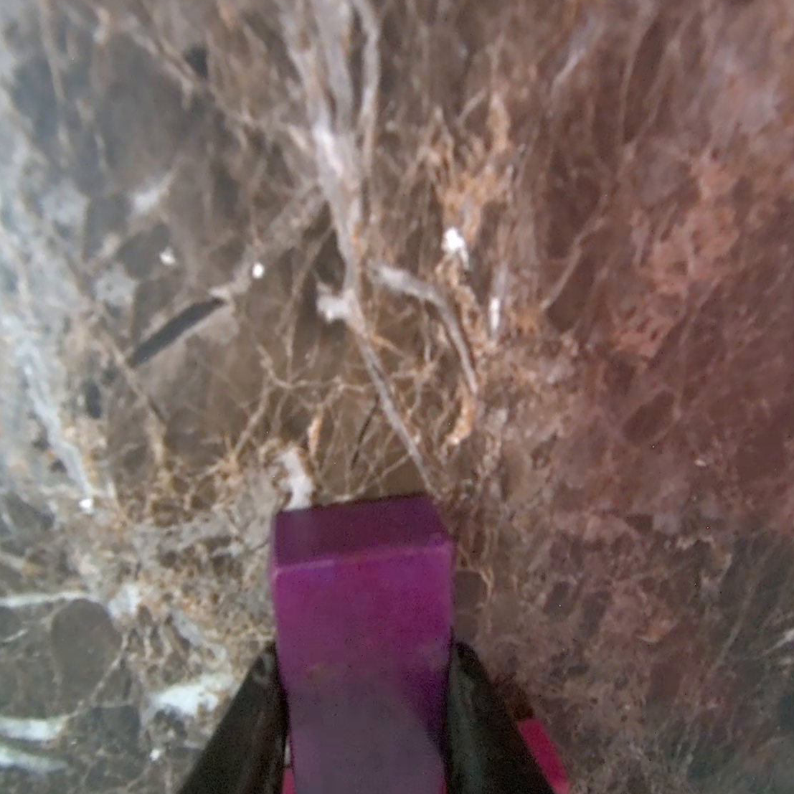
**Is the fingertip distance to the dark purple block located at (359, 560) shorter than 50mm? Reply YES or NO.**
YES

